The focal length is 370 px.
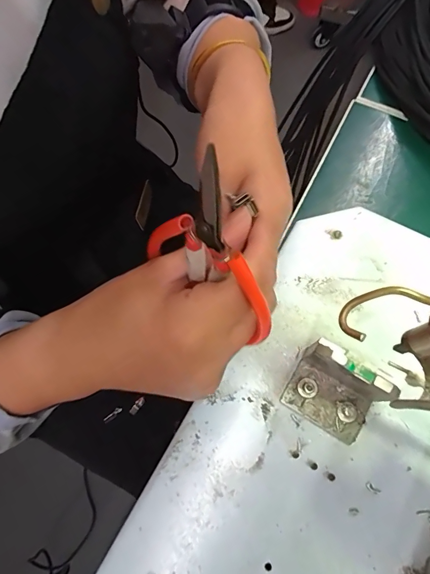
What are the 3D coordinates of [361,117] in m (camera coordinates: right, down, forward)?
(0.128, -0.148, 0.327)

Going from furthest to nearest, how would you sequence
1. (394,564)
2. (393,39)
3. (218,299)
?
(393,39) > (394,564) > (218,299)

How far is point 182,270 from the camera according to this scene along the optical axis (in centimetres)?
17.9

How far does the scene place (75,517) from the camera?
848 mm

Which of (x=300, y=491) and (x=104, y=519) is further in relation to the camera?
(x=104, y=519)

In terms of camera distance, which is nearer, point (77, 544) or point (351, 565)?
point (351, 565)

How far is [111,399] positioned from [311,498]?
0.879 ft

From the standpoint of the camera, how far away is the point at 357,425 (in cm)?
23.1

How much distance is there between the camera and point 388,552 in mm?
213

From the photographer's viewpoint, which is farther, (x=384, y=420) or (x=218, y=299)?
(x=384, y=420)

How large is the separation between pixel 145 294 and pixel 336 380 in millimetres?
145

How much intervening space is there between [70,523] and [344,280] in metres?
0.888

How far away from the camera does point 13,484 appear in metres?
0.971

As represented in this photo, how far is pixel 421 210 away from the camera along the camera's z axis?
0.328 m

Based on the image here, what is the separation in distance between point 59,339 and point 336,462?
0.580 feet

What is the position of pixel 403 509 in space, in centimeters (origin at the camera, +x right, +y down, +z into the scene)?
(11.1, 13.0, 21.9)

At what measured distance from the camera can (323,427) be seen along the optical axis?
233 millimetres

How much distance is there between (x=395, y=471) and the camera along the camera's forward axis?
0.737 feet

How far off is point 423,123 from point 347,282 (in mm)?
160

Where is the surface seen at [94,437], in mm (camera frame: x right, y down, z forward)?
(-139, 173, 430)

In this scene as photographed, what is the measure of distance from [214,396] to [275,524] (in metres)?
0.080

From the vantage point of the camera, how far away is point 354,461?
0.227 m

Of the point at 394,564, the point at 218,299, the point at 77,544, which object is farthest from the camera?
the point at 77,544
